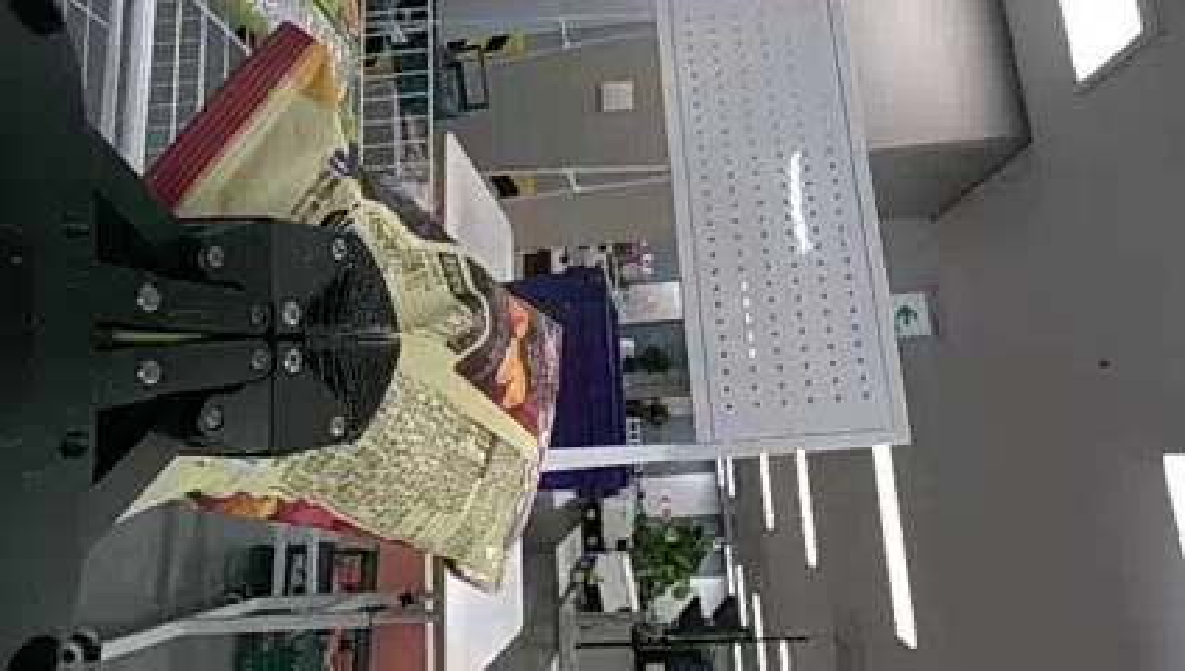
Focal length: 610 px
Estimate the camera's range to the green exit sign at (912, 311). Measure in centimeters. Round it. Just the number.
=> 309
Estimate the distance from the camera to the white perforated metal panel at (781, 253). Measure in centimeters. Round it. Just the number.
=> 58
